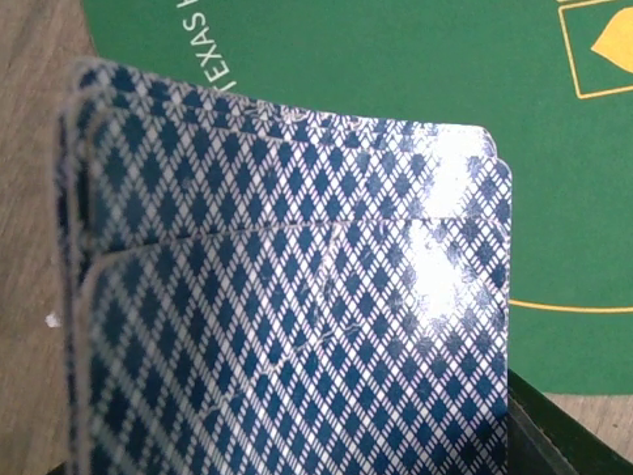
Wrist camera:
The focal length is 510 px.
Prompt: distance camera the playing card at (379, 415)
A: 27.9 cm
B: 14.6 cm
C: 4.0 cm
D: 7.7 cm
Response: D

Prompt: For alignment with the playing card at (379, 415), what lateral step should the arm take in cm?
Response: Right by 0.5 cm.

